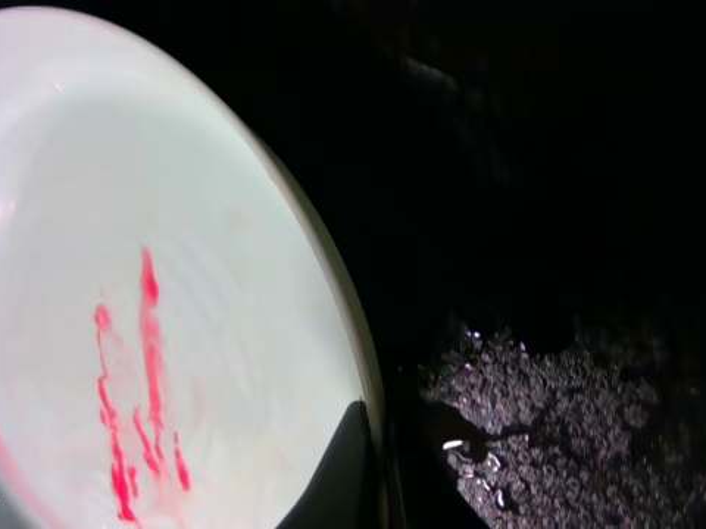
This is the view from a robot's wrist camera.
Tell me if point (221,115) is nearer to the camera than 4.7 cm. Write 1 for yes and 0 for no.
0
Checking: how far is the tray at pixel (606,193) from my camera right now? In centimeters, please. No need to be exact.
10 cm
what is distance of point (143,353) to the camera
In centimeters, please. No need to be exact.
12 cm
Is point (377,401) nearer to the point the photo was taken from than point (141,294)? Write 1 for yes and 0 for no.
1
